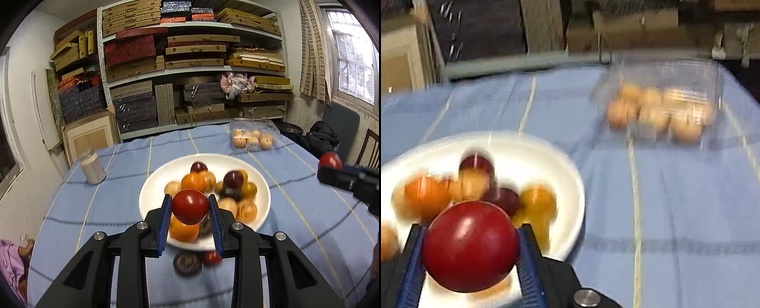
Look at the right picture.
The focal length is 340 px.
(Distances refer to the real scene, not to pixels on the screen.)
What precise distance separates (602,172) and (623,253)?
119mm

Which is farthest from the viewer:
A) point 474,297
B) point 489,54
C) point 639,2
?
point 489,54

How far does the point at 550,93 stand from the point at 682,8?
0.962 meters

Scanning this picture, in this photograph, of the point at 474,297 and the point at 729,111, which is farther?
the point at 729,111

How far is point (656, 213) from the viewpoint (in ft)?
1.108

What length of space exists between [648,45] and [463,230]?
132.5cm

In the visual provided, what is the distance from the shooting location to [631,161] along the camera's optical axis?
1.347ft

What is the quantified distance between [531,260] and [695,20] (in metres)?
1.425

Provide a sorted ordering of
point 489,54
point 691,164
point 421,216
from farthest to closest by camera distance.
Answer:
1. point 489,54
2. point 691,164
3. point 421,216

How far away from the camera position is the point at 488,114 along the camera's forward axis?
21.65 inches

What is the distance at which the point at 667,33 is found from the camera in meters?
1.263

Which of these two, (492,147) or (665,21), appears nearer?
(492,147)

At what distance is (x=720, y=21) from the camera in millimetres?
1200

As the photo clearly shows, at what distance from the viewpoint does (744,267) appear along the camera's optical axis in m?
0.267

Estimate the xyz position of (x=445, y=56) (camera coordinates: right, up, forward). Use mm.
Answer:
(-550, 447, 1406)

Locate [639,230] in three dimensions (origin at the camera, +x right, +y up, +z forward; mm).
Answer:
(70, -73, 321)

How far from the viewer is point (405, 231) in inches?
12.82

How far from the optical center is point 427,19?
124.8 centimetres

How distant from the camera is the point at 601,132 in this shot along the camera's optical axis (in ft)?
1.539

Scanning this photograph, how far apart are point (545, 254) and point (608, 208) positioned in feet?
0.306

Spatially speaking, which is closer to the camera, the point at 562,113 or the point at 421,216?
the point at 421,216

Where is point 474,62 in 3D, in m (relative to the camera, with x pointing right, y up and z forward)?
(-0.415, 0.408, 1.421)

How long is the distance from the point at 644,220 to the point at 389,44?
4.452ft
